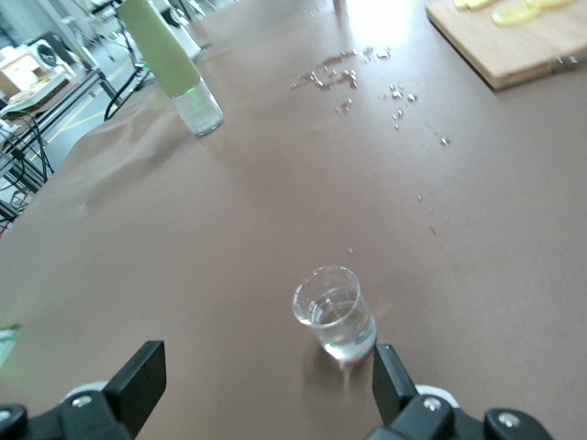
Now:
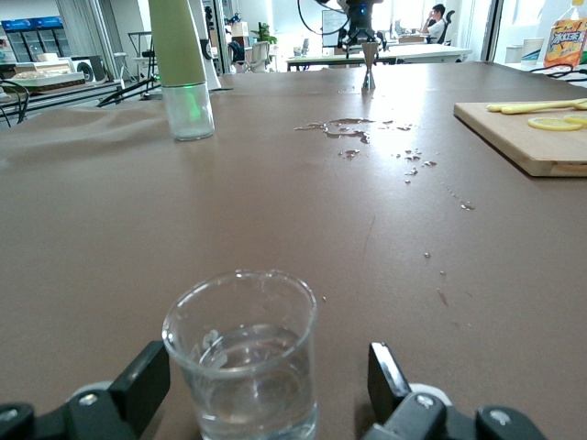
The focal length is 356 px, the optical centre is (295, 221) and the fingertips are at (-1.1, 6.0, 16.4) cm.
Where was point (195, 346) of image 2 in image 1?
[307, 312]
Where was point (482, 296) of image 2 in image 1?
[458, 222]
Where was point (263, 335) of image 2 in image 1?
[334, 292]
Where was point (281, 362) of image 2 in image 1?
[351, 311]
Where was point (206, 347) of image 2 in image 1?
[311, 310]
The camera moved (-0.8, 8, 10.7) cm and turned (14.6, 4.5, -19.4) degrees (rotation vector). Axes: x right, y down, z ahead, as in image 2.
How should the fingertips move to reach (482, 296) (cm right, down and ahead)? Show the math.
Same point in image 1: (458, 222)
Lens distortion: small
Corrected for the turn = (458, 222) rotated by (-14.6, -4.5, 19.4) degrees = (408, 363)
Shift in x = 408 - 482 = -74 px
Pixels from centre = 408 - 295 = 113 px
Depth = (focal length * move right - pixels from centre * move ahead) / shift = (356 * (-0.8) - 113 * 10.7) / (-74) = (-284.8 - 1209.1) / (-74) = -1493.9 / (-74) = 20.2 cm
Right of the camera = (x - centre x) * depth / focal length = (482 - 295) * 20.2 / 356 = 10.6 cm
Down from the camera = (y - centre y) * depth / focal length = (296 - 221) * 20.2 / 356 = 4.3 cm
From the fingertips = (right, down, depth) - fingertips = (10.6, 4.3, 20.2) - (-1.1, 6.0, 16.4) = (11.7, -1.7, 3.8) cm
Between the fingers? no
